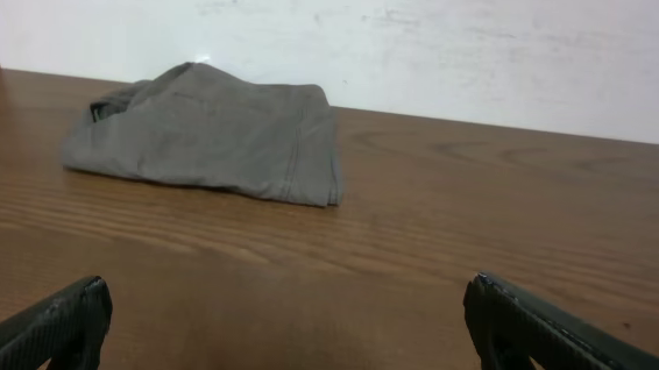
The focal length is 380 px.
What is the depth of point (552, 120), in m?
0.581
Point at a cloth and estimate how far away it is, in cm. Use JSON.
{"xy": [202, 129], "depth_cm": 44.9}
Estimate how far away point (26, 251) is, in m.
0.305
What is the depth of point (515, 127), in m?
0.596
